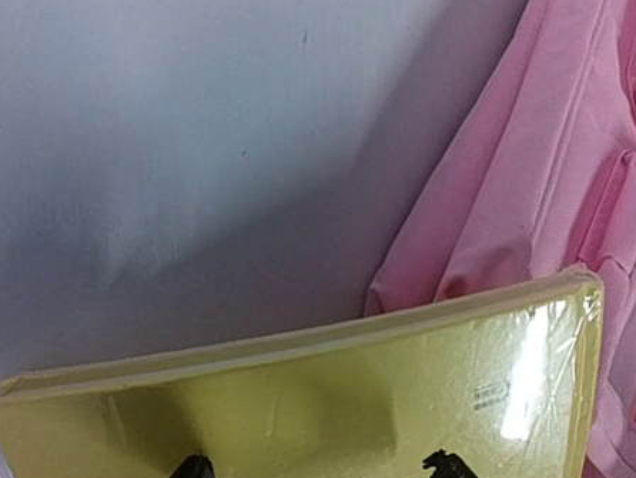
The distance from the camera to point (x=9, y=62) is 3.4 inches.
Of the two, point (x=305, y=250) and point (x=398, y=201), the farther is point (x=398, y=201).
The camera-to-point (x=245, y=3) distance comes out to 4.9 inches.
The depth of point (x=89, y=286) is 4.2 inches.
